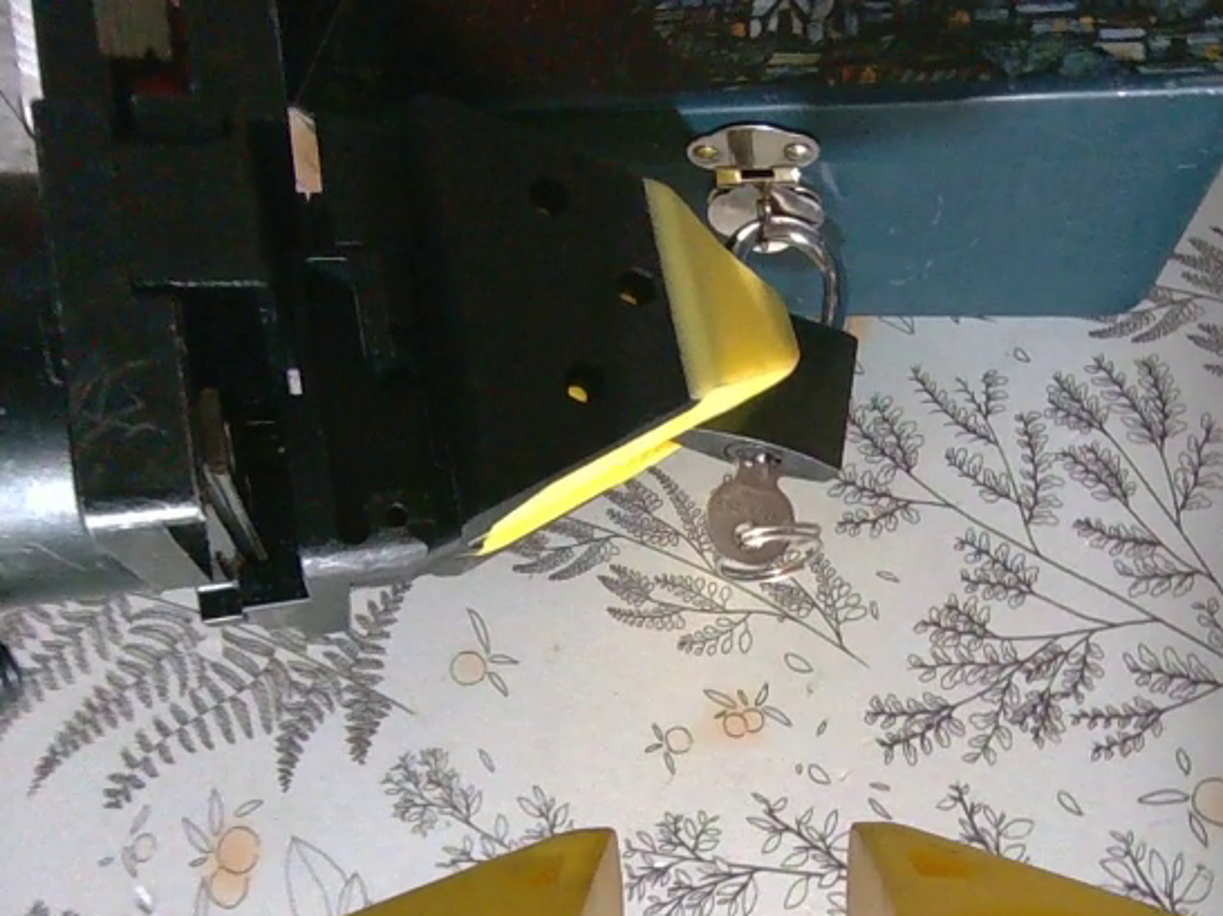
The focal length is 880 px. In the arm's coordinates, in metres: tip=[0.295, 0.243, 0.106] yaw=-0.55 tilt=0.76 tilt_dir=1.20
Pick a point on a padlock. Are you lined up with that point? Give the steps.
Padlock: at (811, 395)
Going straight down, the gripper lands at: (803, 844)
Error right in the image ≈ 0.009 m
Error up in the image ≈ 0.077 m
Image right, in the arm's axes = (cos(yaw), sin(yaw)) = (cos(-0.55), sin(-0.55)) = (0.853, -0.523)
Image up, in the arm's axes = (-sin(yaw), cos(yaw)) = (0.523, 0.853)
Move = error right · image right + error up · image up = 0.009 · (0.853, -0.523) + 0.077 · (0.523, 0.853) = (0.048, 0.061) m
New position = tip + move = (0.295, 0.243) + (0.048, 0.061) = (0.343, 0.304) m
Distance to move = √(0.048² + 0.061²) = 0.078 m
Lined up (within 0.02 m)? 0.078 ≥ 0.02, so no
